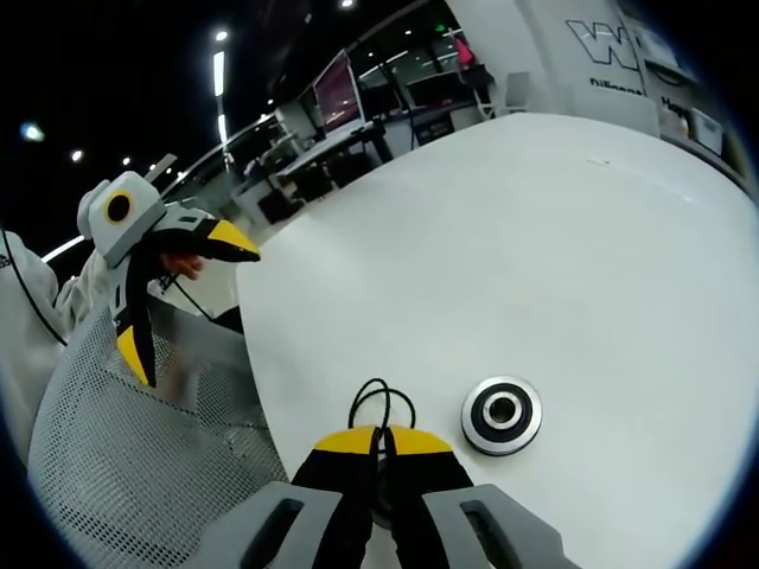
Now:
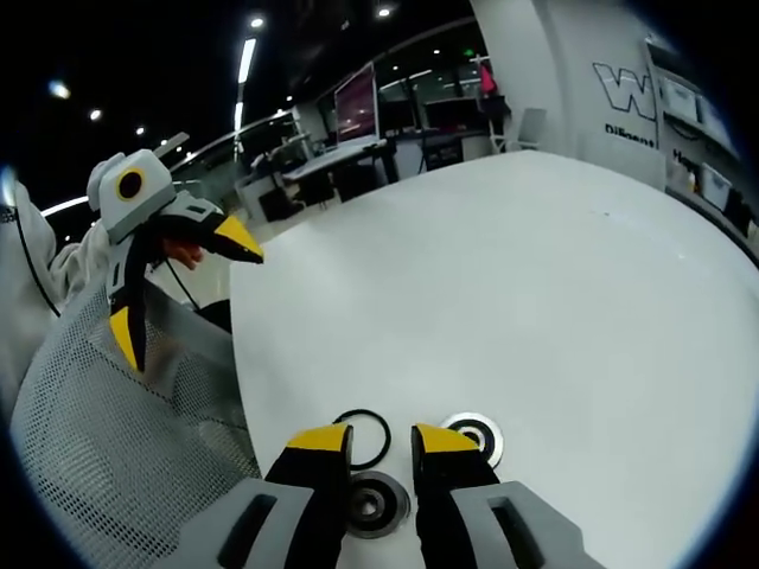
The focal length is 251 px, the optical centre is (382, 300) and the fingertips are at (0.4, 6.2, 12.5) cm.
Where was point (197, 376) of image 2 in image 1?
[219, 385]
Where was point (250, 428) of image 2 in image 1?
[270, 428]
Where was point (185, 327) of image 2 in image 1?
[198, 337]
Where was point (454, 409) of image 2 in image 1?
[485, 375]
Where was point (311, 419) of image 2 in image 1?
[331, 409]
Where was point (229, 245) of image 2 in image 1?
[225, 249]
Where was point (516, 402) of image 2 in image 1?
[548, 360]
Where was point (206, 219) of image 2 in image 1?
[199, 227]
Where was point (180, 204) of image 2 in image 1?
[172, 217]
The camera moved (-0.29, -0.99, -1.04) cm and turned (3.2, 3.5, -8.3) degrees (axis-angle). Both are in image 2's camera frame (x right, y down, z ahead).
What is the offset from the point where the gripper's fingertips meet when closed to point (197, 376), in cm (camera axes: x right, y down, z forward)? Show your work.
In image 1: (219, 385)
Lens distortion: too large to triangulate
Depth ≈ 19.5 cm
Right of the camera ≈ -18.8 cm
Down from the camera ≈ 7.7 cm
From the fingertips = (right, down, depth) − fingertips = (-18.8, 7.7, 19.5) − (0.4, 6.2, 12.5) = (-19.2, 1.5, 7.0) cm
Would the fingertips close on that exact spot? no
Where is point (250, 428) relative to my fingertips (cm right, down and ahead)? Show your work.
In image 1: (270, 428)
Lens distortion: too large to triangulate
Depth ≈ 16.7 cm
Right of the camera ≈ -10.9 cm
Down from the camera ≈ 10.6 cm
From the fingertips = (right, down, depth) − fingertips = (-10.9, 10.6, 16.7) − (0.4, 6.2, 12.5) = (-11.3, 4.4, 4.2) cm
Would the fingertips close on that exact spot? no
